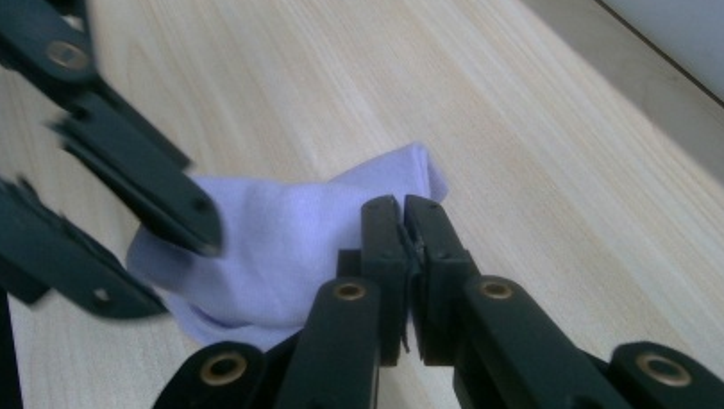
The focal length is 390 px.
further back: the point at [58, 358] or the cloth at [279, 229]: point at [58, 358]
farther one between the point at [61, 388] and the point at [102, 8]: point at [102, 8]
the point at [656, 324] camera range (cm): 12.6
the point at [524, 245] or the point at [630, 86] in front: point at [524, 245]
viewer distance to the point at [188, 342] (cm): 12.4
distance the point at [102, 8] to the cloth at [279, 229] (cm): 16.7
